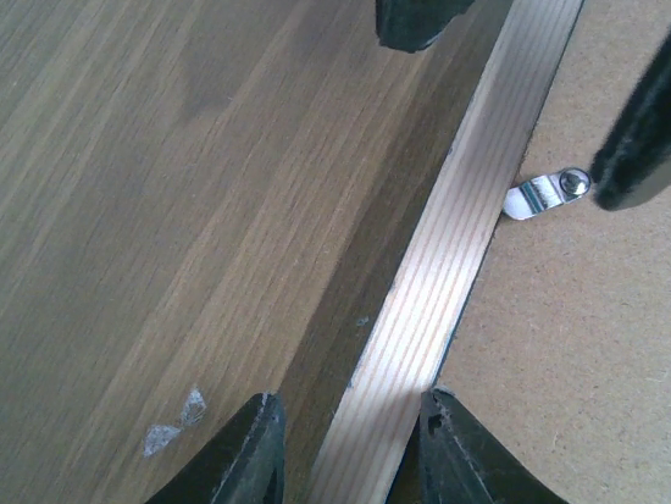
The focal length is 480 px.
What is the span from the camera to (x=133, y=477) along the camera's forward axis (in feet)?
0.359

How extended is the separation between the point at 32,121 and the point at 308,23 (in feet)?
0.274

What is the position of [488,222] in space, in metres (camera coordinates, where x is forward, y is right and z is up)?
(0.098, 0.031, 0.006)

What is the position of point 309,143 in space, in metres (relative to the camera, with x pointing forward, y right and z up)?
(0.128, -0.007, 0.029)

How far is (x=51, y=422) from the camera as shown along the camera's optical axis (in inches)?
4.49

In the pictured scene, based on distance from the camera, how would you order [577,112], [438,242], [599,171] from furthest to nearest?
1. [577,112]
2. [438,242]
3. [599,171]

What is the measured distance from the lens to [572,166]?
11.4cm

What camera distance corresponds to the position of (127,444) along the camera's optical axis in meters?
0.111

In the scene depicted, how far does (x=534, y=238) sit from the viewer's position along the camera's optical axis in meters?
0.109

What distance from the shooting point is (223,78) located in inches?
5.35

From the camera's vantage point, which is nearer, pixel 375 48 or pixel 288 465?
pixel 288 465

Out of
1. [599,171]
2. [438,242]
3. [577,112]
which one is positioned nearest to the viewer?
[599,171]

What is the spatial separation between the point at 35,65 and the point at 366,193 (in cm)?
10.6

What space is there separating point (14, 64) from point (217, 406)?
11.8cm

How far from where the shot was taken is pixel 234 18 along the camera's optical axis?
5.55 inches

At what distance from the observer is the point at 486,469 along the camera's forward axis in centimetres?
6.3

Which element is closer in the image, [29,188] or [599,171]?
[599,171]

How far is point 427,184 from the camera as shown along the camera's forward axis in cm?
12.3

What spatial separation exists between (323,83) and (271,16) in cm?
2.8

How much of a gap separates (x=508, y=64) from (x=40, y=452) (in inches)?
5.52

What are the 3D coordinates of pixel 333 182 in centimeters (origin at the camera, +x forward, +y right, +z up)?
(12.5, 0.0, 1.8)

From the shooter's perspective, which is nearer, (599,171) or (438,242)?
(599,171)
